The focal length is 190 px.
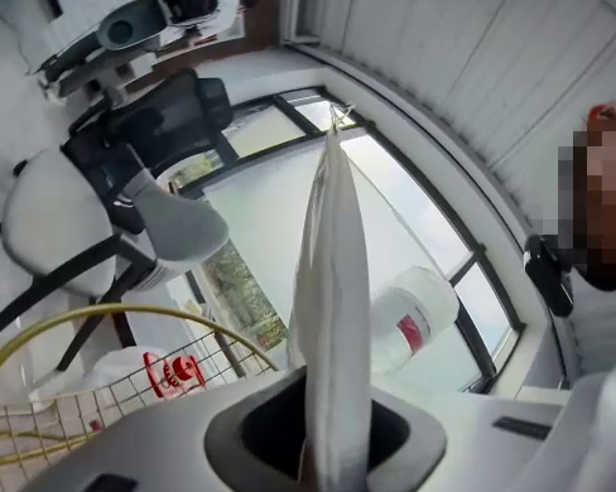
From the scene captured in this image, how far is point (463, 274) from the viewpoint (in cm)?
118.8

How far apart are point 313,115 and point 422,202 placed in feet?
5.073

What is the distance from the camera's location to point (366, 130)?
1891 millimetres

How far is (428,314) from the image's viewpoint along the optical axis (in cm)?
49.8

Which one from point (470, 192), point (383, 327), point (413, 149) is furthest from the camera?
point (413, 149)

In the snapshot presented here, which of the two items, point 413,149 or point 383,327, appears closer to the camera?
point 383,327

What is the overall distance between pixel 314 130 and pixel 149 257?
187.6 cm

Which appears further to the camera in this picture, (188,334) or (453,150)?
(453,150)

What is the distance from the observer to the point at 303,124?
179.4cm

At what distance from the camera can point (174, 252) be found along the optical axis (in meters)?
0.516

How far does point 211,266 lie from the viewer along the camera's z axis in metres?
1.212

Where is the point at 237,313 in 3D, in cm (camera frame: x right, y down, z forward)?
(-44.5, 41.7, 110.4)

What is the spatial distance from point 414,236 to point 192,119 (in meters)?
1.734

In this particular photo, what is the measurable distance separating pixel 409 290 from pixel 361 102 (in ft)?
7.195

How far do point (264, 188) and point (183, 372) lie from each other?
136.6 cm

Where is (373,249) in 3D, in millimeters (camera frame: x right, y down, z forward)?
(470, 17, 1330)

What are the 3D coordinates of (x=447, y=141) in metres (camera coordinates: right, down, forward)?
(1.214, -0.964, 1.369)

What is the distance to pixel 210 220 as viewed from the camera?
64.2 centimetres

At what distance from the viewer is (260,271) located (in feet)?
3.948

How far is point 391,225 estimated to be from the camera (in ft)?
4.699

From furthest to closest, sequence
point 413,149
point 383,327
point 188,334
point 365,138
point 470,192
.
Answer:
point 365,138
point 413,149
point 470,192
point 188,334
point 383,327

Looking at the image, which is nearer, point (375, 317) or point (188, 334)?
point (375, 317)

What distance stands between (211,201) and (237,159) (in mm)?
403
